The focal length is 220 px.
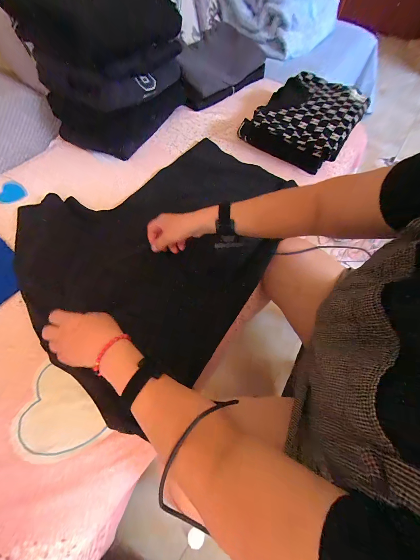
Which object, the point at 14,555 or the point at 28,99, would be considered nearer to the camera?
the point at 14,555

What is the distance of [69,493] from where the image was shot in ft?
1.100

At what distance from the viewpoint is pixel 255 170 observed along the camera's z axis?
631 millimetres

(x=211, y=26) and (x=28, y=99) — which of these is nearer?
(x=28, y=99)

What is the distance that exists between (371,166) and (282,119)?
1.110m

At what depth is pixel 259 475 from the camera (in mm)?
258

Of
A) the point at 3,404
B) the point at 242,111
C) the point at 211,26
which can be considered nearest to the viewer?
the point at 3,404

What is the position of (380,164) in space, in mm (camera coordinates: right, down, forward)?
(1011, -686, 1296)

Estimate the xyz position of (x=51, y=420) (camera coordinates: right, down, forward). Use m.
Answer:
(-0.266, 0.235, 0.366)

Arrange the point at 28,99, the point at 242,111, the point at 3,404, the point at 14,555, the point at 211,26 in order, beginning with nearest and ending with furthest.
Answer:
1. the point at 14,555
2. the point at 3,404
3. the point at 28,99
4. the point at 242,111
5. the point at 211,26

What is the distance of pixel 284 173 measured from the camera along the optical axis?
0.655 meters

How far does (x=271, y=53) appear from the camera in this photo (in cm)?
91.4

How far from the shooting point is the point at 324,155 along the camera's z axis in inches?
22.78

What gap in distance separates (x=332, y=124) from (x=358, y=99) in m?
0.157

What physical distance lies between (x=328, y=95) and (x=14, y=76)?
2.905ft

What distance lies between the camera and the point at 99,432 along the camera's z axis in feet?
1.183

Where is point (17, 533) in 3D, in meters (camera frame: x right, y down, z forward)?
(-0.271, 0.356, 0.308)

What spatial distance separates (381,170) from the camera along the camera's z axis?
0.947 ft

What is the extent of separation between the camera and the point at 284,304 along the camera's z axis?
53.1 centimetres

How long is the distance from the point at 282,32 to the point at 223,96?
424 mm

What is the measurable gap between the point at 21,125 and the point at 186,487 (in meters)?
0.889

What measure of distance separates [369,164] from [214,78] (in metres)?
1.047

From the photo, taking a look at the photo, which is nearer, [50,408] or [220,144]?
[50,408]
